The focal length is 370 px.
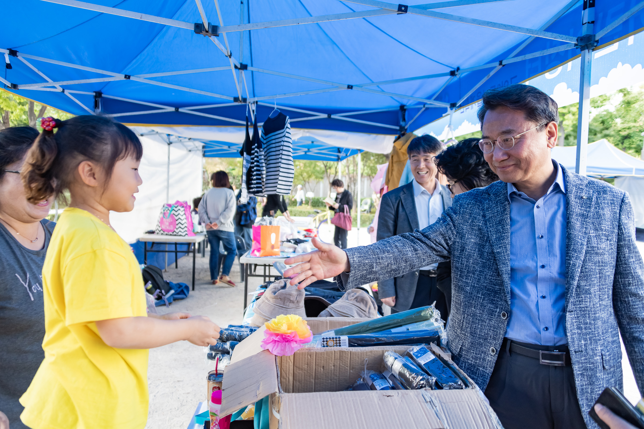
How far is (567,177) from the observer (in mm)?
1398

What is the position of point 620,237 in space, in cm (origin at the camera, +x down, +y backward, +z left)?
(8, -132, -106)

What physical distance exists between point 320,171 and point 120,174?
29.6 metres

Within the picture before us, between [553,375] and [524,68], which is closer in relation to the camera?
[553,375]

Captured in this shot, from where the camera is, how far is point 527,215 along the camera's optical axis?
1.40 m

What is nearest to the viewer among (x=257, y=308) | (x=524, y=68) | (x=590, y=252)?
(x=590, y=252)

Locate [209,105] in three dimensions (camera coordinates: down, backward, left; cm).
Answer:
(-168, -576, 174)

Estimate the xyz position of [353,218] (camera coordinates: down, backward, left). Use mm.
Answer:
(280, -24375, -2050)

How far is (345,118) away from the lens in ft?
20.1

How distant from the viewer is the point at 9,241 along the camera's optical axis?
140 centimetres

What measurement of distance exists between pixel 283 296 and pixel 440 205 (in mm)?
1674

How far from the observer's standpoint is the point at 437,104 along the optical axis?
4.68m

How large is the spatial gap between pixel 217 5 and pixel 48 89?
307 centimetres

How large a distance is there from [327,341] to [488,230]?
720 mm

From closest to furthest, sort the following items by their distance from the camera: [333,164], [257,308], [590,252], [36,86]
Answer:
[590,252] → [257,308] → [36,86] → [333,164]

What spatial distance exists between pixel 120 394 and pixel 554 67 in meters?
3.58

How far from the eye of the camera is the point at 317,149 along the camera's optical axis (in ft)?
41.0

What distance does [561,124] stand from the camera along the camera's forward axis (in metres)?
21.4

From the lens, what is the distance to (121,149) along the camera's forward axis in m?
1.20

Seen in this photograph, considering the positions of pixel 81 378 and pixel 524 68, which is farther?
pixel 524 68

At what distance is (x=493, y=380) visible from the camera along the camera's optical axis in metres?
1.34

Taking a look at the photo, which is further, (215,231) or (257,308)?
(215,231)

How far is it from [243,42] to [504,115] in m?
3.17
